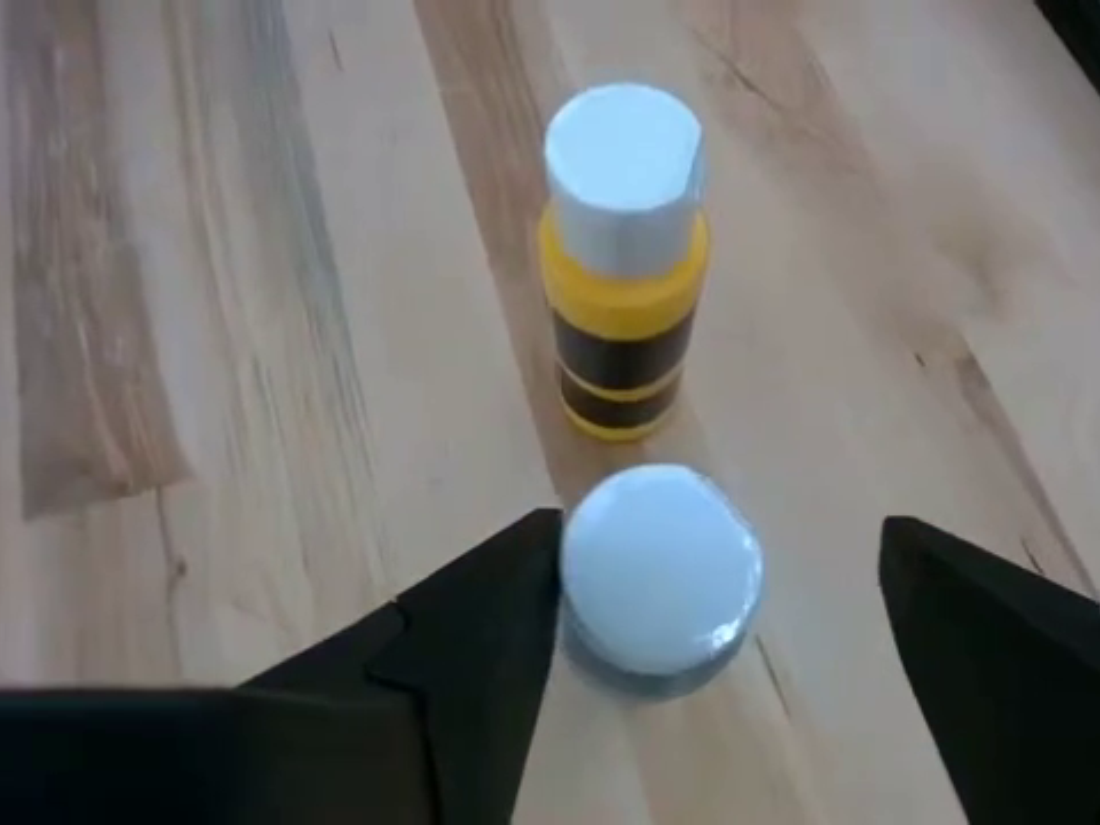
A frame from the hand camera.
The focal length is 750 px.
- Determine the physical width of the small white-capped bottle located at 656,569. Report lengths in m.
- 0.026m
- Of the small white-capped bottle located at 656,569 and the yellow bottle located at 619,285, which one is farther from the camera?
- the yellow bottle
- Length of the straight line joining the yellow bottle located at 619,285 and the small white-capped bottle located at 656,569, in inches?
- 2.4in
